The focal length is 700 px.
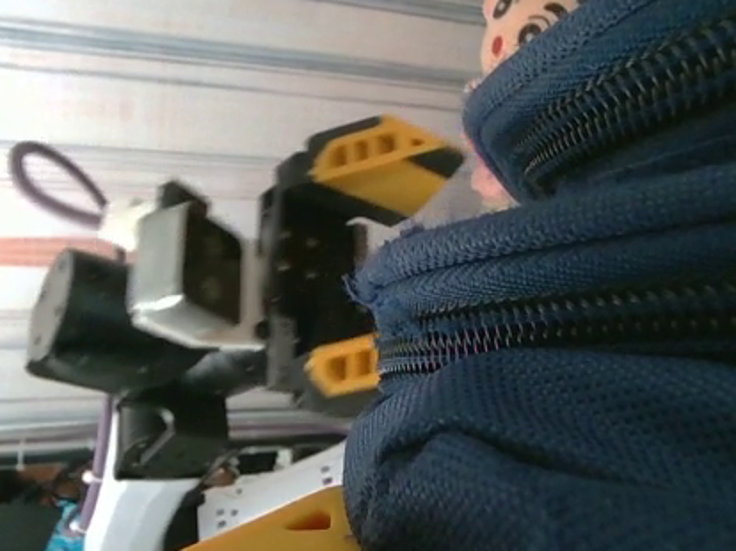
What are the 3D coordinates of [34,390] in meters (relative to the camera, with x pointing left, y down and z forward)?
(0.380, 0.131, 0.802)

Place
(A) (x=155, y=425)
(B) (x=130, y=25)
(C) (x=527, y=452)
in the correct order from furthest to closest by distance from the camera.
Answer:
(B) (x=130, y=25) > (A) (x=155, y=425) > (C) (x=527, y=452)

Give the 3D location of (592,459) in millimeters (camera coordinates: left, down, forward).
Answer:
(-20, 16, 61)

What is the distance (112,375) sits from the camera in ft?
1.162

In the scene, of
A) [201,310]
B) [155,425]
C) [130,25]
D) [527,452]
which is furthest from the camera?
[130,25]

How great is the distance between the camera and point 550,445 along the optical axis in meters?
0.062

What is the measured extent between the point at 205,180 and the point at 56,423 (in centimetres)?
35.2

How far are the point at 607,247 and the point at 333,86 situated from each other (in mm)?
686

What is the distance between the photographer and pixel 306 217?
1.055ft

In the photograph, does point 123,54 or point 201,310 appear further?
point 123,54

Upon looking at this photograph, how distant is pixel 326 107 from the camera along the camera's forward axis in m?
0.732

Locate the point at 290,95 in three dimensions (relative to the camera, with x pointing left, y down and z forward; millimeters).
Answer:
(79, -185, 716)

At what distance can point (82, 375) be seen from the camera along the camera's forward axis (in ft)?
1.144

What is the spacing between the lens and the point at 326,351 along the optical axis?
0.273m

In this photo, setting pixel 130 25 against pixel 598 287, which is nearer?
pixel 598 287

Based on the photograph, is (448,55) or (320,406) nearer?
(320,406)

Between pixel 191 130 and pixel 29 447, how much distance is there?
1.363 ft

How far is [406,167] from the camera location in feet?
0.981

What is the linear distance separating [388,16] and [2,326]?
0.523 m

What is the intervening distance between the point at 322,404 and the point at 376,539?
0.200m

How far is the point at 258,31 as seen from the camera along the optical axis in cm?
67.5

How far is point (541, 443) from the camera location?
63 mm

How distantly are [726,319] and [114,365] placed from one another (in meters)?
0.323
